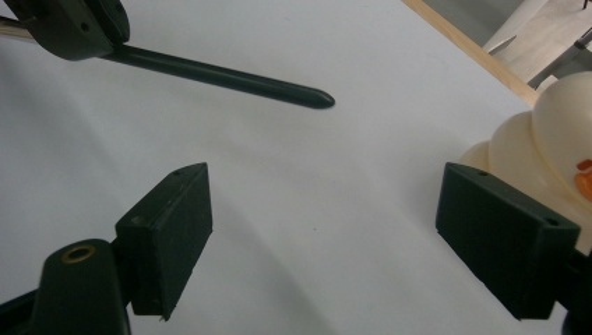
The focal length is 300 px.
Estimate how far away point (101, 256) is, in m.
0.061
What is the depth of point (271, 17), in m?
0.283
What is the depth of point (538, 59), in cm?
203.5
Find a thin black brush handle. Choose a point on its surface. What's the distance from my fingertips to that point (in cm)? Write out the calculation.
Where the fingertips would meet: pixel (319, 184), depth: about 11.2 cm
Thin black brush handle: pixel (282, 91), depth: about 10.9 cm
Forward = object depth - fingertip depth = 10.9 - 11.2 = -0.3 cm
Right of the fingertips: about -1.3 cm
Down from the fingertips: about -3.4 cm
Distance = sqrt(forward^2 + right^2 + down^2) = sqrt((-0.3)^2 + (-1.3)^2 + (-3.4)^2) = 3.7 cm
